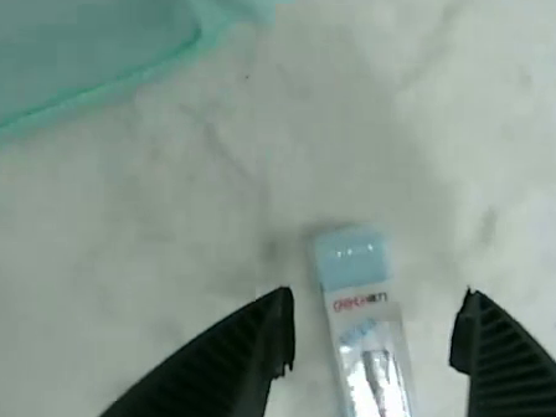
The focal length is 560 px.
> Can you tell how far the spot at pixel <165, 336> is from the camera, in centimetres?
~15.5 cm
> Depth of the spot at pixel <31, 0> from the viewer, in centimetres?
~13.9 cm
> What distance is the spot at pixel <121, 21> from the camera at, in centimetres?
~13.9 cm
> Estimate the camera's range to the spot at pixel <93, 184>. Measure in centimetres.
~15.1 cm
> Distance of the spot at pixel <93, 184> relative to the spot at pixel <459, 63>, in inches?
~4.0 in
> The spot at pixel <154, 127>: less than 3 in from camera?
no
